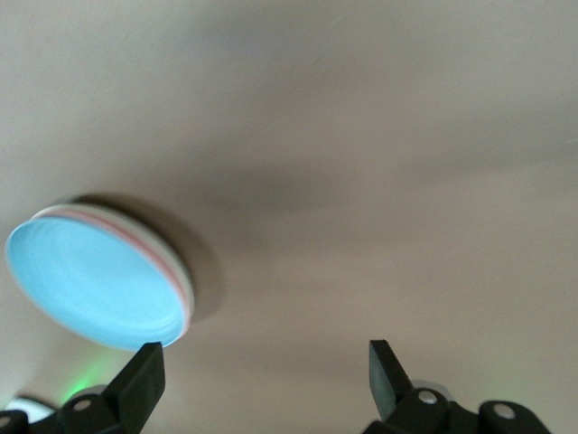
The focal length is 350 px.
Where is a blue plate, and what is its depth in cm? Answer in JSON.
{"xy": [81, 273], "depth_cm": 41.0}
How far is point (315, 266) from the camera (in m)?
0.34
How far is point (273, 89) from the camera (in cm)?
25.4
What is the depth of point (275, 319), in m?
0.41
